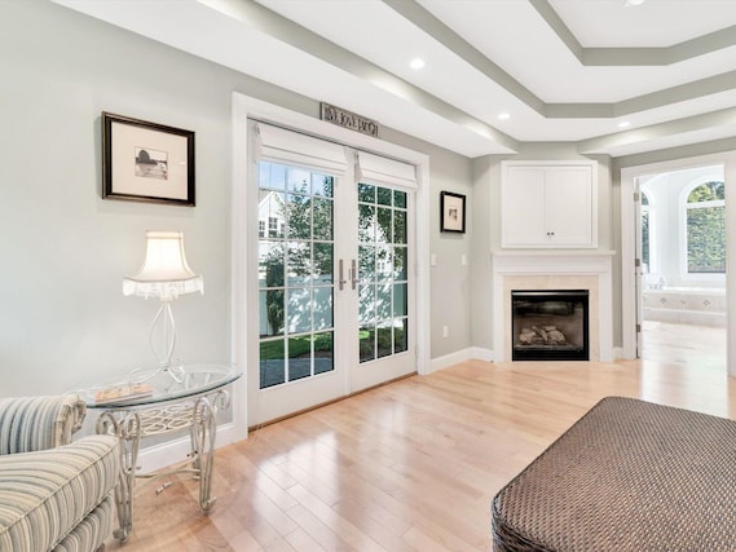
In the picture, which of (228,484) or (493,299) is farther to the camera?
(493,299)

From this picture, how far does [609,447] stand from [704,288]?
7.77 metres

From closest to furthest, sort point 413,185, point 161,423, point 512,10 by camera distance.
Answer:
point 161,423 < point 512,10 < point 413,185

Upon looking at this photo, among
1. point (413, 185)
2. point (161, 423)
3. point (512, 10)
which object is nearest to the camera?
point (161, 423)

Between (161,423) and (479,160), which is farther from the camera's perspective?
(479,160)

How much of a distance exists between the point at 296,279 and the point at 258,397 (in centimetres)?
85

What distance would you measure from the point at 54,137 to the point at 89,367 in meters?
1.09

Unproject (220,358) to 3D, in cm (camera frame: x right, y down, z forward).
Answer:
(-89, 50, 234)

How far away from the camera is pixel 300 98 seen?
2691 millimetres

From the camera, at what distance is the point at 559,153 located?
408 centimetres

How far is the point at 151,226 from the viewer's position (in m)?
2.09

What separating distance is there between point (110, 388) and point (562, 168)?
171 inches

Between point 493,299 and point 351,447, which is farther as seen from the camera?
point 493,299

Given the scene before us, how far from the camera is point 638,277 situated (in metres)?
4.12

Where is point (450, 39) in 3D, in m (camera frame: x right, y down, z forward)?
(0.52, -1.49, 2.37)

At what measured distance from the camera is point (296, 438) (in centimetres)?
242

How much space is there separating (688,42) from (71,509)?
414 centimetres

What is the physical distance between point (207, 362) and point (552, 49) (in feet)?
9.92

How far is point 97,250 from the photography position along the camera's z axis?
6.30 ft

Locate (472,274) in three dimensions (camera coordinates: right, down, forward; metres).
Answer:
(1.21, -0.02, 4.32)

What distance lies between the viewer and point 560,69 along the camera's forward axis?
281 centimetres

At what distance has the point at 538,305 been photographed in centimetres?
427

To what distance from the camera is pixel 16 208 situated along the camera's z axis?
172 cm
